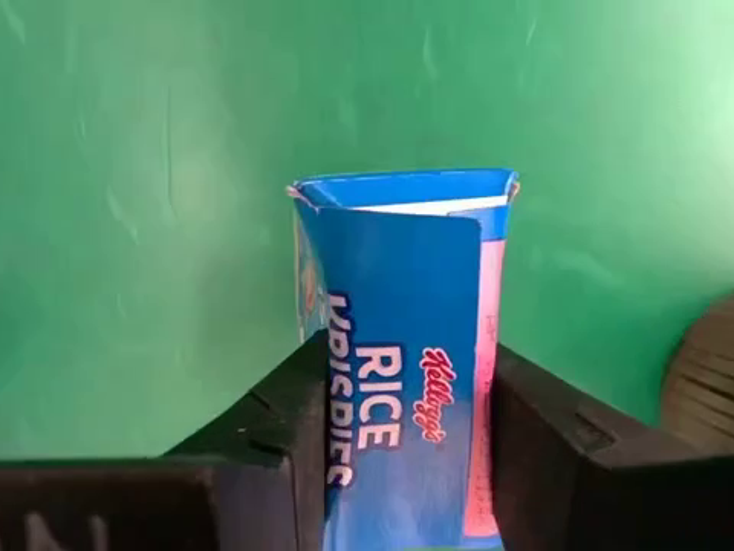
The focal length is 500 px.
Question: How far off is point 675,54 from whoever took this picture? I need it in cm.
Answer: 24.2 cm

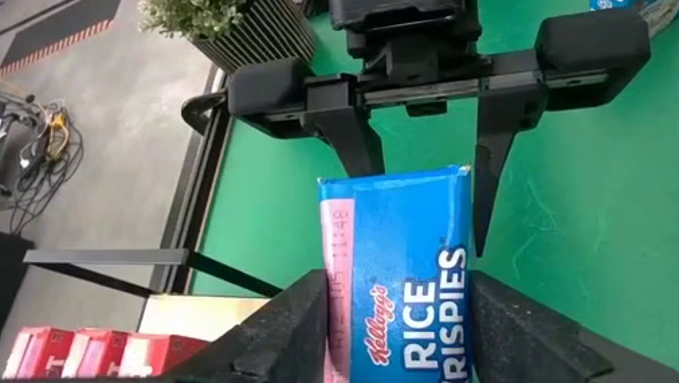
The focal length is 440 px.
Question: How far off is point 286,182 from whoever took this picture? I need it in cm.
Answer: 52.5 cm

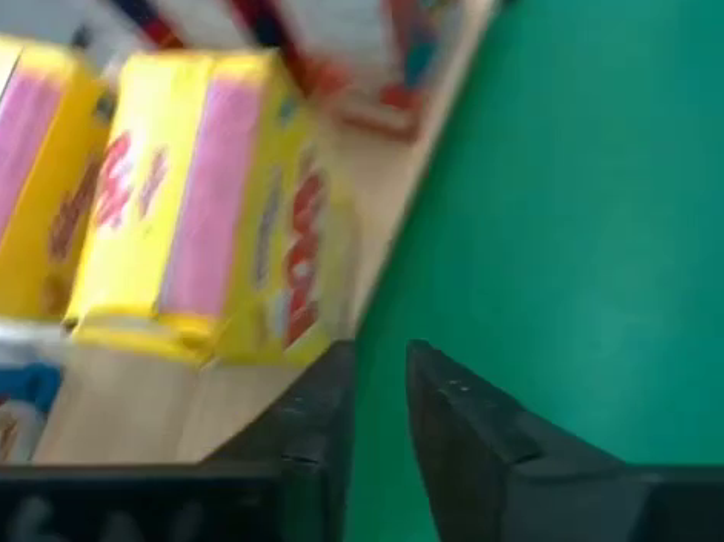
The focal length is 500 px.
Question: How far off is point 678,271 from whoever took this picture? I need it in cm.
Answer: 24.2 cm

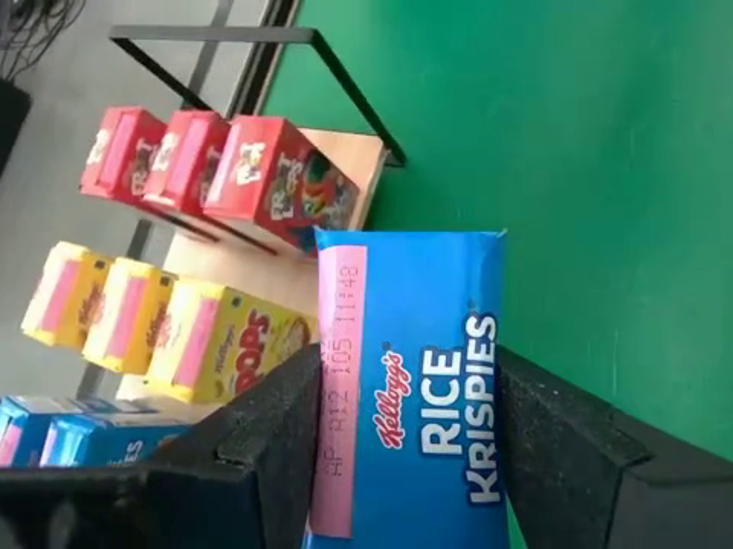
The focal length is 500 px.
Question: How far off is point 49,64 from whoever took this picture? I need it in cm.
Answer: 224.2 cm

